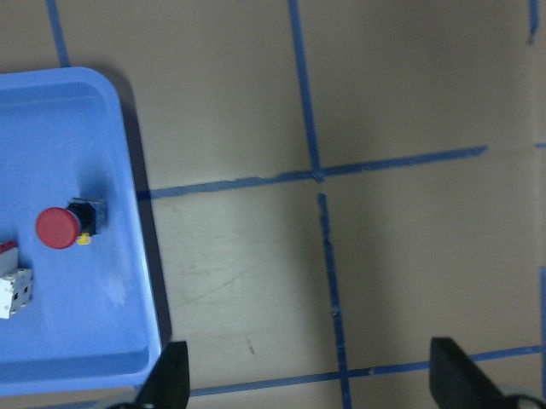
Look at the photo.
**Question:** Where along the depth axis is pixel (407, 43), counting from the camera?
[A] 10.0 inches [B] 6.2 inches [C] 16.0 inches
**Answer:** C

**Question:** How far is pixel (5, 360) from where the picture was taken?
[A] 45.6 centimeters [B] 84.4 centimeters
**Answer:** A

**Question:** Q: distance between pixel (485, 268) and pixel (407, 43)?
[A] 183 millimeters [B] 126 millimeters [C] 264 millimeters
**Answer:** C

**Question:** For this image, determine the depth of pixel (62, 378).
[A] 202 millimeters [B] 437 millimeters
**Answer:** B

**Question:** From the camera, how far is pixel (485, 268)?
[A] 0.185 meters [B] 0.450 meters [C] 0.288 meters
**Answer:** B

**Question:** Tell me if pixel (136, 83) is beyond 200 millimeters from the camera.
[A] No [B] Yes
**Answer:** B

